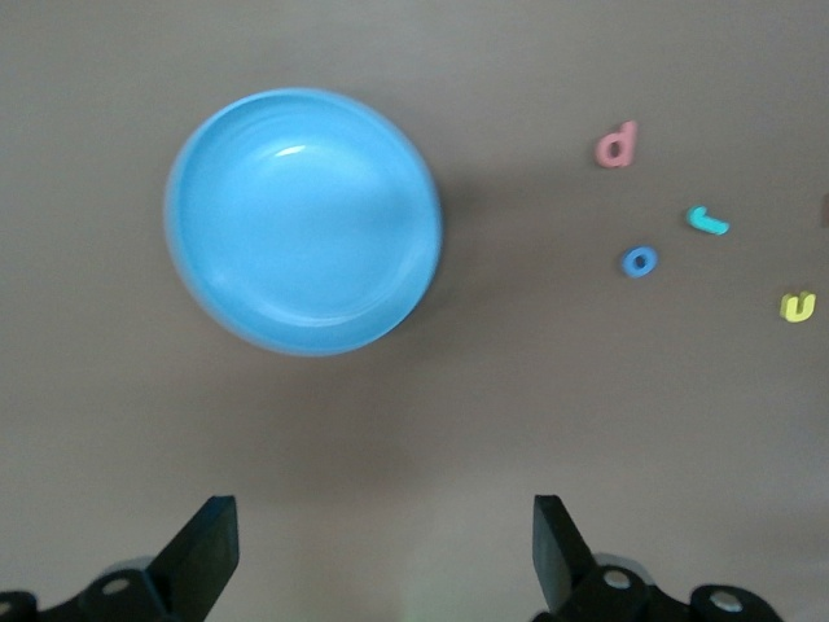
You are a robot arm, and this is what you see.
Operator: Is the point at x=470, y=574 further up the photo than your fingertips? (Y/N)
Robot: N
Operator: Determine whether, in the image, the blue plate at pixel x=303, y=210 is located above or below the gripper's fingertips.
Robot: above
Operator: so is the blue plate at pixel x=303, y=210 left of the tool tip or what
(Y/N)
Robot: Y
